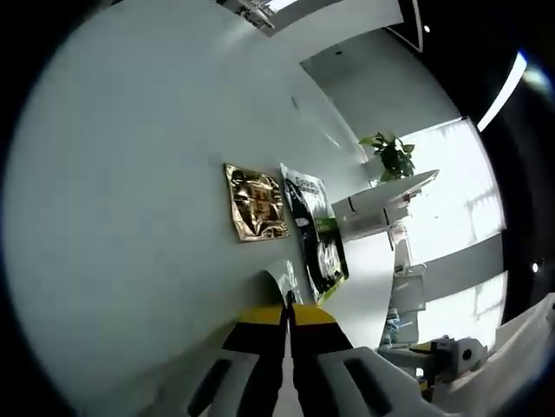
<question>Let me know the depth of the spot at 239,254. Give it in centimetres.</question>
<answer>approximately 12.6 cm</answer>
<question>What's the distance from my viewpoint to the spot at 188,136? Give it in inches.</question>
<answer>approximately 4.5 in</answer>
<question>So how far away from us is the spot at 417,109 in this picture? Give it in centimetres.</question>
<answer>approximately 175.0 cm</answer>
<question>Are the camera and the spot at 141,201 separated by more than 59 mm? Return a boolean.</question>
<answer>true</answer>
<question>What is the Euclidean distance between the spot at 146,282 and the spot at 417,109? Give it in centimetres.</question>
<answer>approximately 302.1 cm</answer>
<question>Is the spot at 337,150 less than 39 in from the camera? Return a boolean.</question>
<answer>true</answer>
